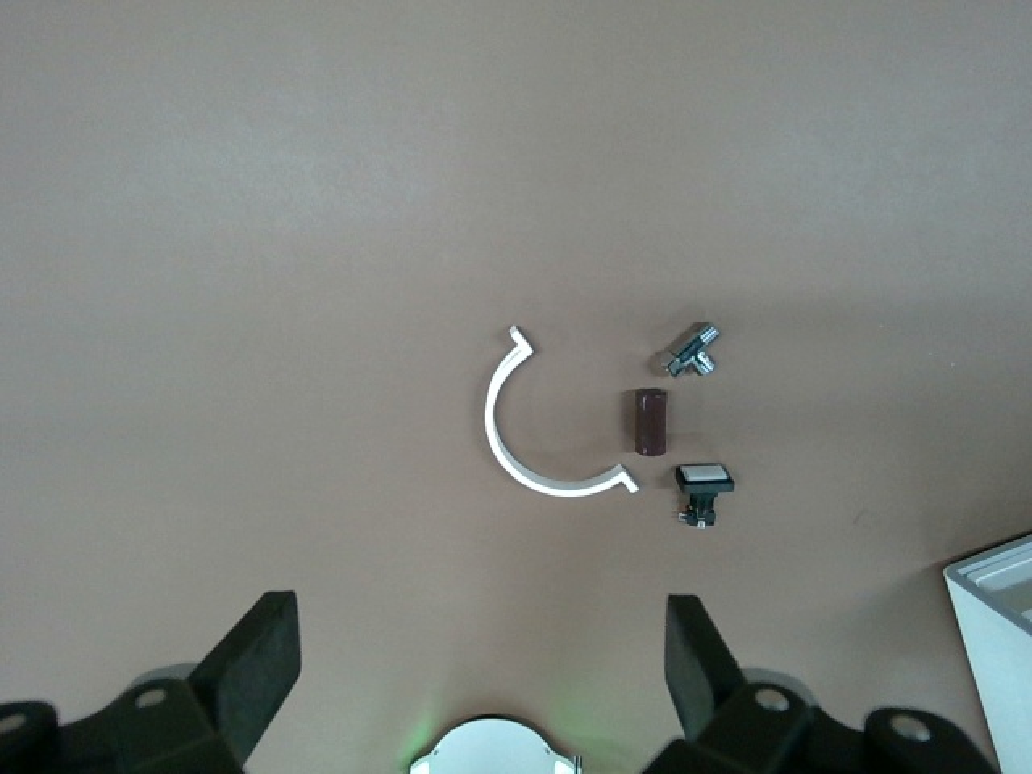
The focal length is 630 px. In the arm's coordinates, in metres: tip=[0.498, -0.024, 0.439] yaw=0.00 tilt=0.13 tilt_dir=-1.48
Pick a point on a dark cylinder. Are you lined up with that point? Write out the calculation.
Dark cylinder: pixel (650, 399)
Going straight down, the gripper lands at: (504, 360)
Gap right in the picture ≈ 0.136 m
Gap up in the picture ≈ -0.037 m
Picture right, in the arm's axes = (cos(yaw), sin(yaw)) = (cos(0.00), sin(0.00)) = (1.000, 0.000)
Picture up, in the arm's axes = (-sin(yaw), cos(yaw)) = (0.000, 1.000)
Move = gap right × picture right + gap up × picture up = 0.136 × (1.000, 0.000) + (-0.037) × (0.000, 1.000) = (0.136, -0.037) m
Target = tip + move = (0.498, -0.024) + (0.136, -0.037) = (0.634, -0.061) m
Distance to move = √(0.136² + (-0.037)²) = 0.141 m
Lined up (within 0.02 m)? 0.141 ≥ 0.02, so no
